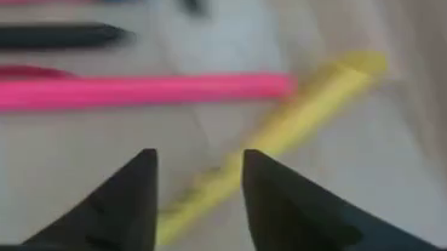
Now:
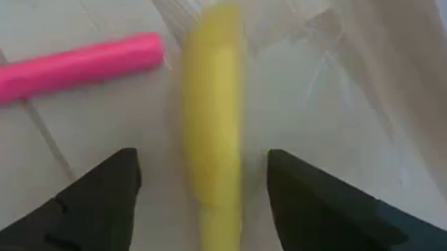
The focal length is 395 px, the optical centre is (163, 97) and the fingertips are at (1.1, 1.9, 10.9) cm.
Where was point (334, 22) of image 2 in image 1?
[401, 88]
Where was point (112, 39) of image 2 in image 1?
[254, 72]
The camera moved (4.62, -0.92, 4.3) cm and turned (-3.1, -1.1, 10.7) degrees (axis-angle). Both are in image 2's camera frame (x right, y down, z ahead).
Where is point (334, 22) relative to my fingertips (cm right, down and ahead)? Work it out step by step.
Same point in image 1: (401, 88)
Lens distortion: small
Without the rotation = (401, 88) rotated by (3.1, 1.1, -10.7) degrees = (405, 21)
Shift in x = 405 - 334 = 71 px
Pixels from centre = 405 - 163 = 242 px
Depth = (focal length * move right - pixels from centre * move ahead) / shift = (395 * 4.62 - 242 * 4.3) / 71 = (1824.9 - 1040.6) / 71 = 784.3 / 71 = 11.0 cm
Right of the camera = (x - centre x) * depth / focal length = (334 - 163) * 11.0 / 395 = 4.8 cm
Down from the camera = (y - centre y) * depth / focal length = (22 - 97) * 11.0 / 395 = -2.1 cm
Offset = (right, down, depth) - fingertips = (4.8, -2.1, 11.0) - (1.1, 1.9, 10.9) = (3.7, -4.0, 0.1) cm
If I closed now, would that point be between the fingertips? no
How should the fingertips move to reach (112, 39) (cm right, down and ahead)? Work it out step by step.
Same point in image 1: (254, 72)
Lens distortion: small
Without the rotation = (254, 72) rotated by (3.1, 1.1, -10.7) degrees = (254, 33)
Shift in x = 254 - 112 = 142 px
Pixels from centre = 254 - 163 = 91 px
Depth = (focal length * move right - pixels from centre * move ahead) / shift = (395 * 4.62 - 91 * 4.3) / 142 = (1824.9 - 391.3) / 142 = 1433.6 / 142 = 10.1 cm
Right of the camera = (x - centre x) * depth / focal length = (112 - 163) * 10.1 / 395 = -1.3 cm
Down from the camera = (y - centre y) * depth / focal length = (39 - 97) * 10.1 / 395 = -1.5 cm
Offset = (right, down, depth) - fingertips = (-1.3, -1.5, 10.1) - (1.1, 1.9, 10.9) = (-2.4, -3.4, -0.8) cm
If I closed now, would that point be between the fingertips? no
